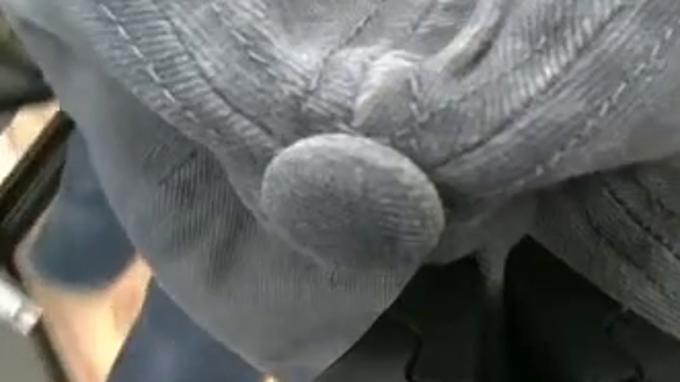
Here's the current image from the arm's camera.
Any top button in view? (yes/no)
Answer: yes
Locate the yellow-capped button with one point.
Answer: There isn't a yellow-capped button in this view.
